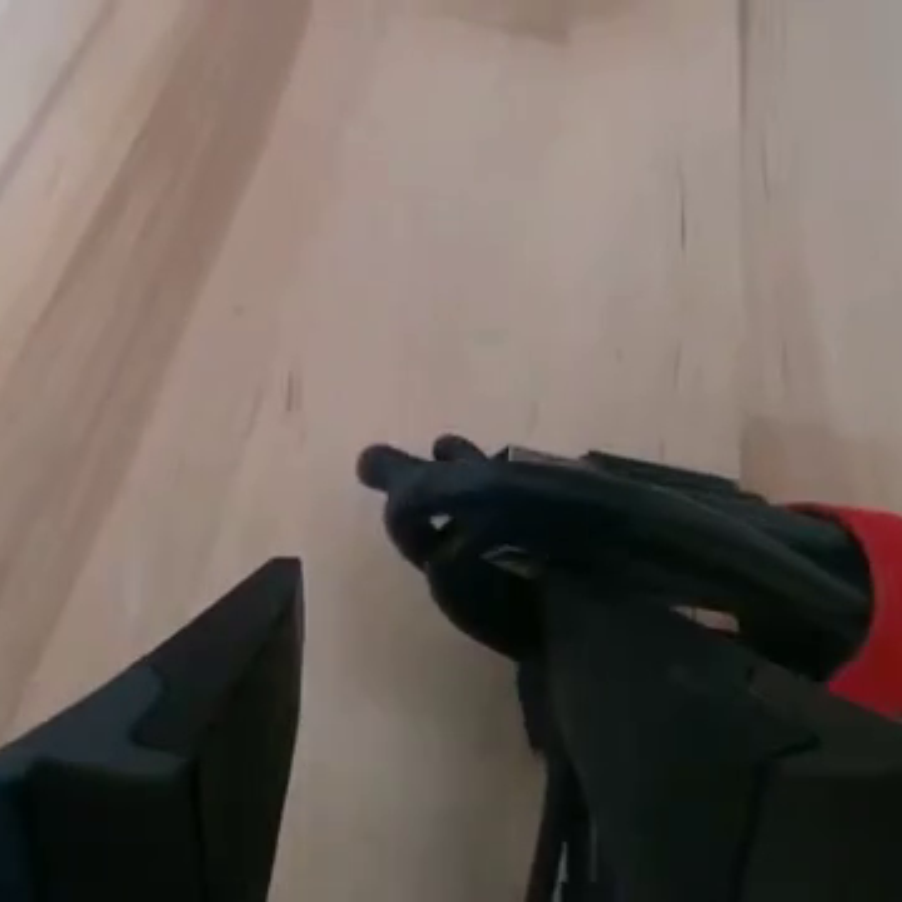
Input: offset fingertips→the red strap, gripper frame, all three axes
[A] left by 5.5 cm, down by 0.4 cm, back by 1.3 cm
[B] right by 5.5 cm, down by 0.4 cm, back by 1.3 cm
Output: [B] right by 5.5 cm, down by 0.4 cm, back by 1.3 cm
